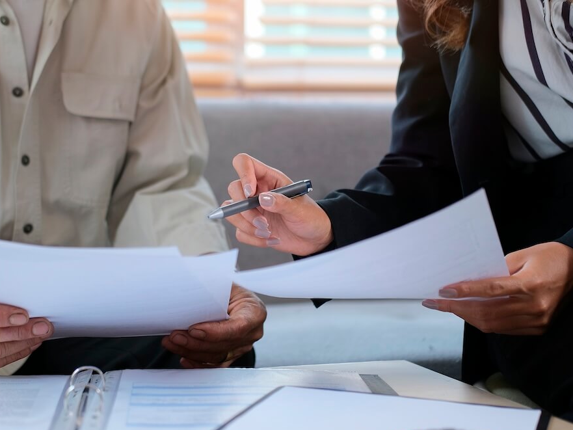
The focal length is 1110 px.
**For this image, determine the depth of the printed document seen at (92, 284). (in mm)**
948 millimeters.

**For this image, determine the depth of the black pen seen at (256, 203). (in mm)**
1121 millimeters.

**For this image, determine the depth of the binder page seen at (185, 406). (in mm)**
931 millimeters.

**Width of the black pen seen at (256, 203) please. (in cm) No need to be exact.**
roughly 1 centimeter

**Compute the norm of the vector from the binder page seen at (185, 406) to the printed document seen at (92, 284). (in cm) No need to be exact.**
Roughly 13 centimeters.

